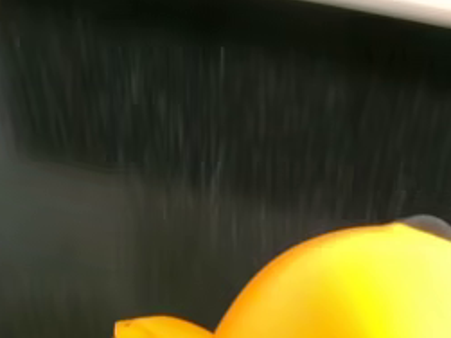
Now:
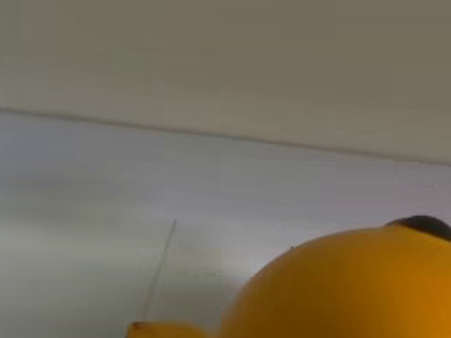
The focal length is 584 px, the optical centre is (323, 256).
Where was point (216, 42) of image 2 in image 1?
out of view
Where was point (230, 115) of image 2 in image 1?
out of view
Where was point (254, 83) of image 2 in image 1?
out of view
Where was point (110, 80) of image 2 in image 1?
out of view
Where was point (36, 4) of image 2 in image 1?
out of view
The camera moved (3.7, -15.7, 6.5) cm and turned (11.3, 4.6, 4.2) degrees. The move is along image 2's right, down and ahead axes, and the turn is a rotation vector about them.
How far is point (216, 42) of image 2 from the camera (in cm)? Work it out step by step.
In image 1: out of view, so can't triangulate
Estimated depth: about 21.2 cm
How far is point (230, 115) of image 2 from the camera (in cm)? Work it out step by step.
In image 1: out of view, so can't triangulate
Estimated depth: about 23.8 cm
